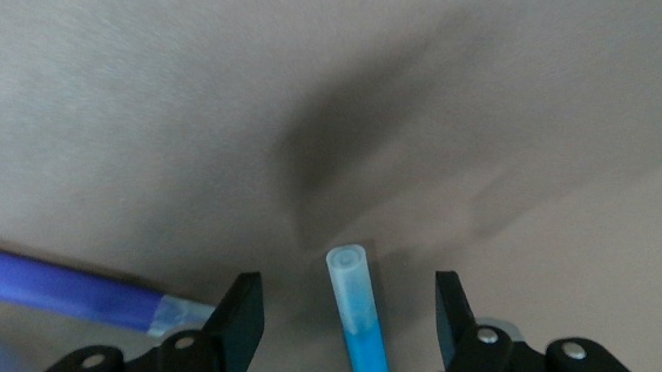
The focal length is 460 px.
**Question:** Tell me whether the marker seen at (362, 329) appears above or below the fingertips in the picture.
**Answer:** The marker seen at (362, 329) appears below the fingertips in the picture.

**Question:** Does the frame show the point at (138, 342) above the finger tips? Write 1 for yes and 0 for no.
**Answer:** 0.

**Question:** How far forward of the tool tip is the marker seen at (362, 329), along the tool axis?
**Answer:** It's 0.016 metres.

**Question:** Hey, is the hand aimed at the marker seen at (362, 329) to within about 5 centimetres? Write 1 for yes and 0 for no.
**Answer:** 1

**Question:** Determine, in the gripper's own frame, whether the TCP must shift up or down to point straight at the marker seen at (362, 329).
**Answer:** The gripper should go down.

